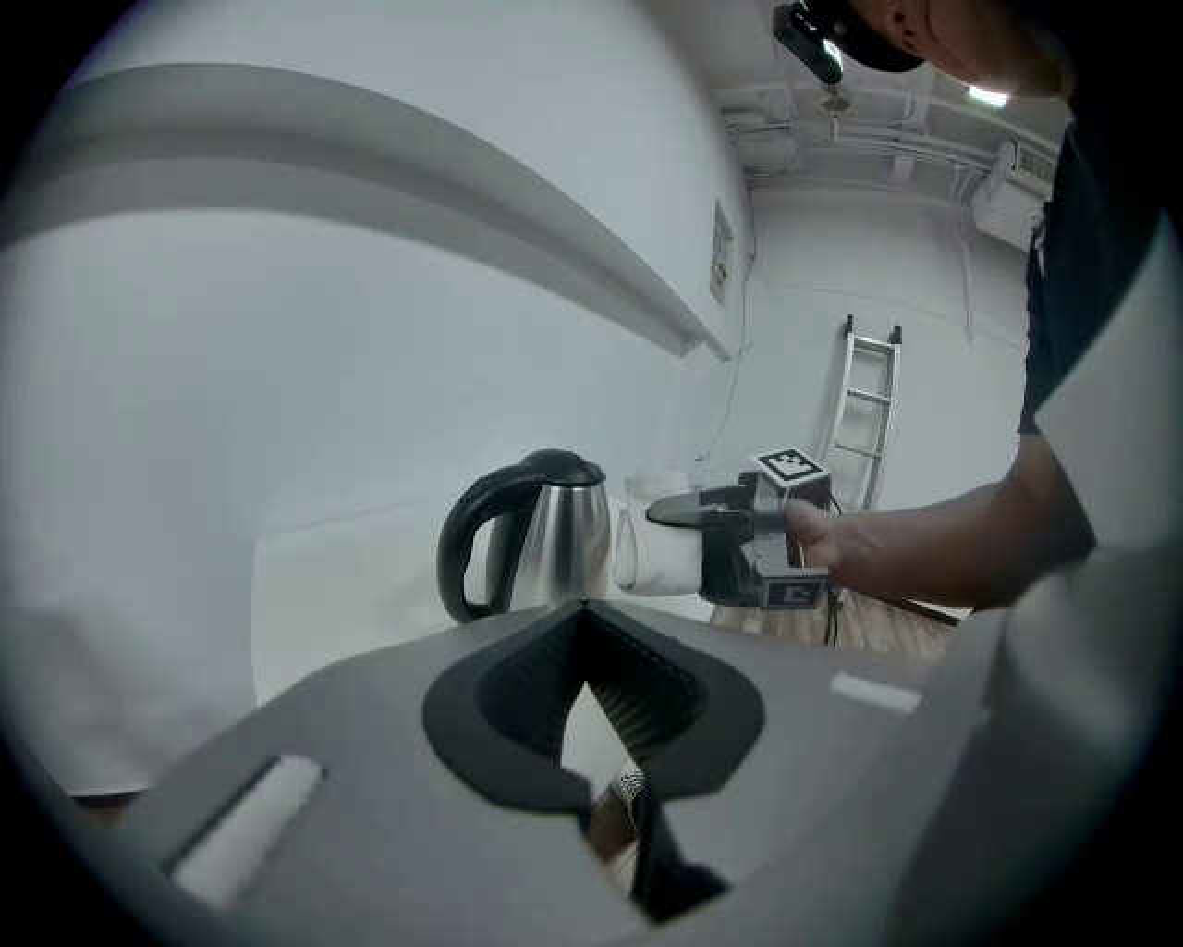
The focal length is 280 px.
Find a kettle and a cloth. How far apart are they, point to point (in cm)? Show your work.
Kettle: pixel (551, 531), depth ≈ 26.1 cm
Cloth: pixel (658, 561), depth ≈ 24.3 cm
Gap across the image ≈ 10.2 cm
Depth gap = 26.1 - 24.3 = 1.8 cm
Straight-line distance = √(gap across the image² + depth gap²) = √(10.2² + 1.8²) = 10.4 cm
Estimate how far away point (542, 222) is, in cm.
53.5
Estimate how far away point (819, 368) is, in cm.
149.2
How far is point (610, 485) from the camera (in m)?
1.227
